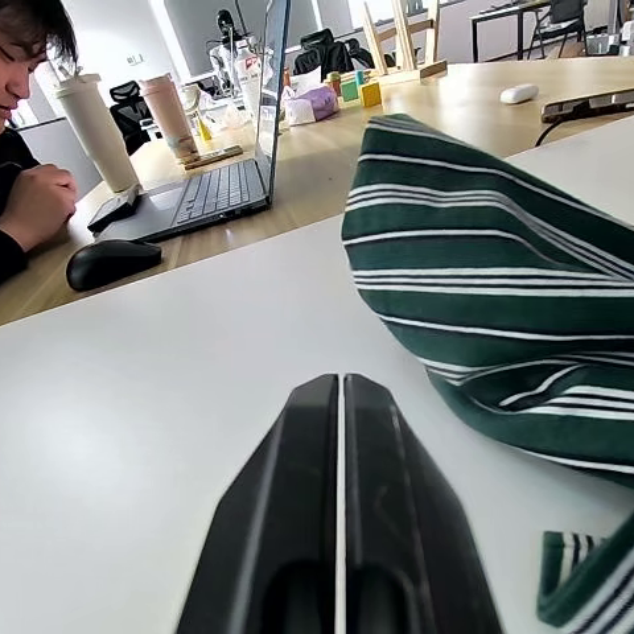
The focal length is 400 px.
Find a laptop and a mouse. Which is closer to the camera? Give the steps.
Laptop: at (200, 208), depth ~ 53.6 cm
Mouse: at (102, 263), depth ~ 41.5 cm
Compare the depths: 41.5 < 53.6
Answer: mouse
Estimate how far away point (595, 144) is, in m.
0.364
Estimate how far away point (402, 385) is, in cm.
19.4
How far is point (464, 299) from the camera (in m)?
0.159
